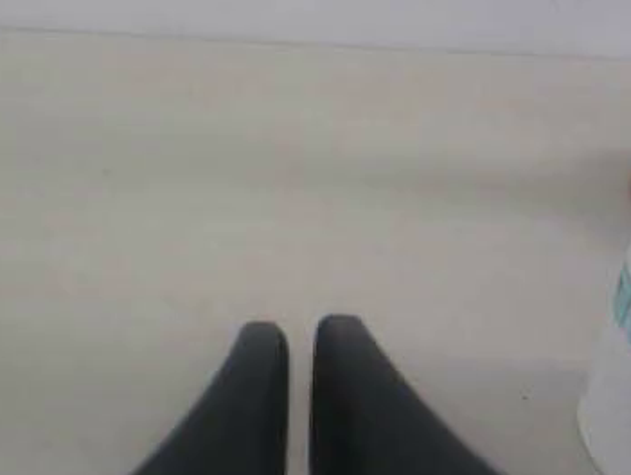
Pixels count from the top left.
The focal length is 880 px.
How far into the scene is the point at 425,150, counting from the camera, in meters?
About 0.557 m.

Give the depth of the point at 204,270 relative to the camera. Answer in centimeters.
The camera is 43.9 cm from the point at 204,270.

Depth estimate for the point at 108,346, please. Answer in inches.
15.4 in or so.

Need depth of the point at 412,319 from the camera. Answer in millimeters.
The point at 412,319 sits about 422 mm away.

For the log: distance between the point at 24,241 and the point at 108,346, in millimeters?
Best guess: 93 mm.

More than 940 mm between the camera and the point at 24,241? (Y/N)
N

